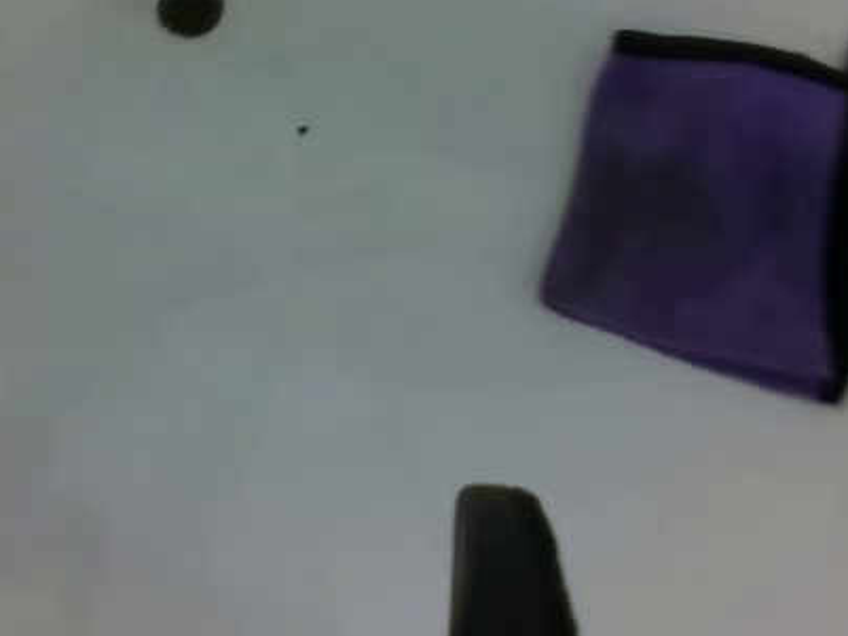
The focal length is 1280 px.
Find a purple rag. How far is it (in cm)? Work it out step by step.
Position in the image: (734, 229)
Endpoints: (698, 362), (782, 52)
Apparent span = √((782 − 698)² + (362 − 52)²) = 321 px
Actual span ≈ 12.4 cm
Depth = focal length × actual span ÷ apparent span = 1280 × 12.4 ÷ 321 = 49.4 cm
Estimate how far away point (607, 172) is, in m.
0.488
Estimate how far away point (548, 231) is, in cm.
48.8
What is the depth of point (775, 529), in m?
0.440
